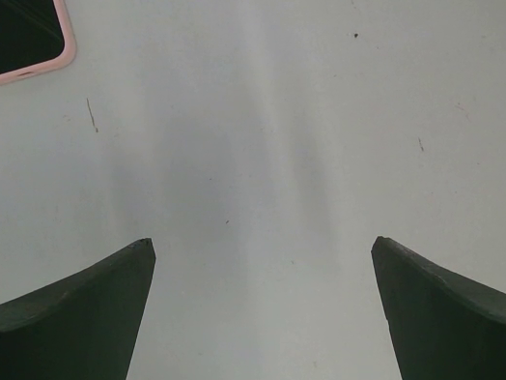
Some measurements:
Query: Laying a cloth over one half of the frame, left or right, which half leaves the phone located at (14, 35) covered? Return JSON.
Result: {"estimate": "left"}
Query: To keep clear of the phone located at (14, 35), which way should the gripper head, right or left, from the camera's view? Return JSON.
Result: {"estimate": "right"}
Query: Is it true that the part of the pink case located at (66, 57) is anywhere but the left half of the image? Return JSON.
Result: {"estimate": "no"}
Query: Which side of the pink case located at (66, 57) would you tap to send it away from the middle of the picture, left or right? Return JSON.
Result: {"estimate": "right"}
